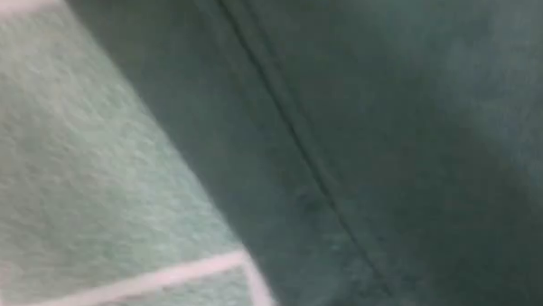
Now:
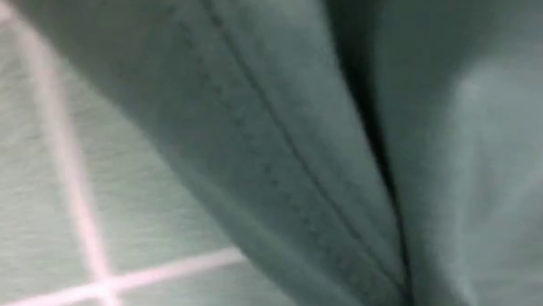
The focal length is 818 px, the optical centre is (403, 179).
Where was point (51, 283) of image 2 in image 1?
[197, 250]
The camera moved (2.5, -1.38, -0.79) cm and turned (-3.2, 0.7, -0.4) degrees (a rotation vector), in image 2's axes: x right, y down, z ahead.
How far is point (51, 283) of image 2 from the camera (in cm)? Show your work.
Same point in image 1: (197, 250)
Lens distortion: small
Corrected for the turn = (197, 250) rotated by (3.2, -0.7, 0.4) degrees = (187, 203)
Disparity in x = 187 - 51 = 136 px
Pixels from centre = 187 - 403 = -216 px
Depth = (focal length · move right - pixels from centre · move ahead) / disparity = (818 · 2.5 - (-216) · (-0.79)) / 136 = (2045 - 170.64) / 136 = 1874.36 / 136 = 13.8 cm
